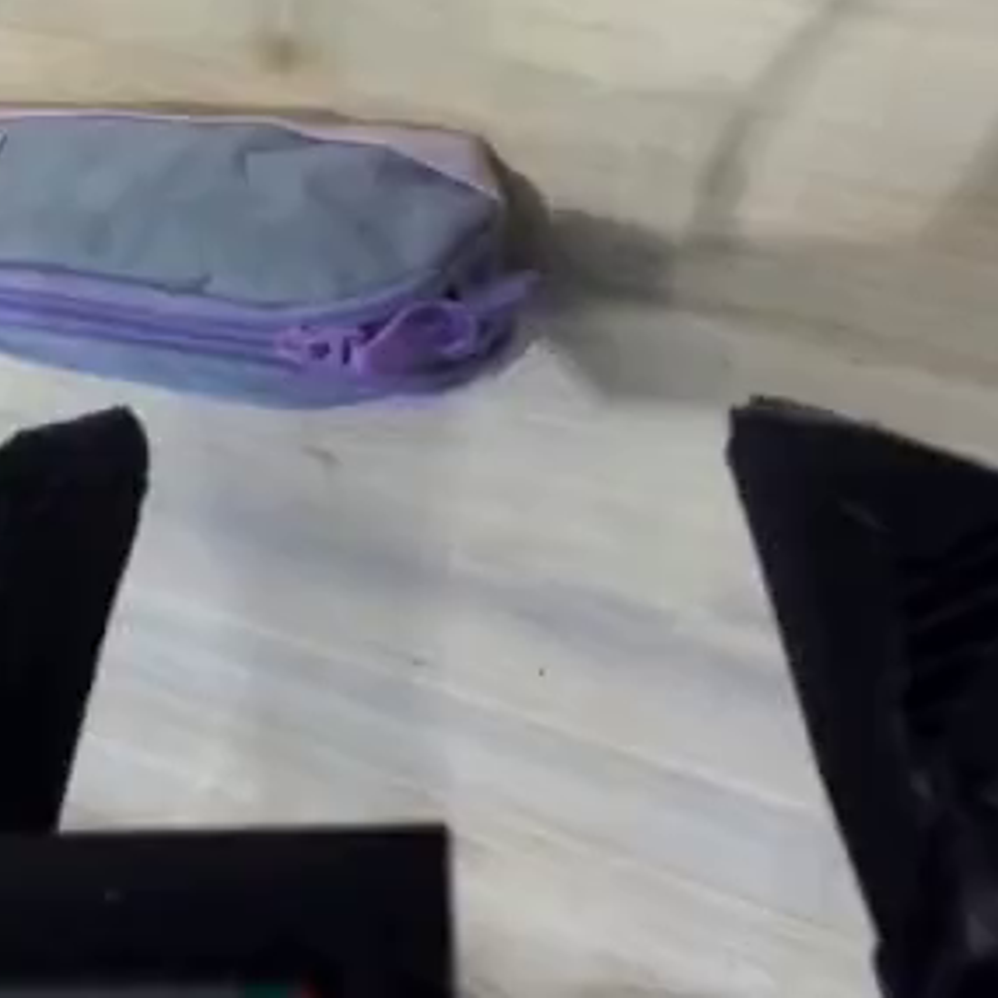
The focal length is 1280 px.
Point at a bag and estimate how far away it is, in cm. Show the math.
Pixel: (152, 246)
Edges: (147, 381), (156, 109)
Apparent size = sqrt((156 - 147)^2 + (381 - 109)^2) = 272 px
Actual size ≈ 7.6 cm
Distance from the camera = focal length * actual size / apparent size = 1280 * 7.6 / 272 = 35.8 cm
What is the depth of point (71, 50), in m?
0.424
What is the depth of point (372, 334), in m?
0.320
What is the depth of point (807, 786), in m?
0.393
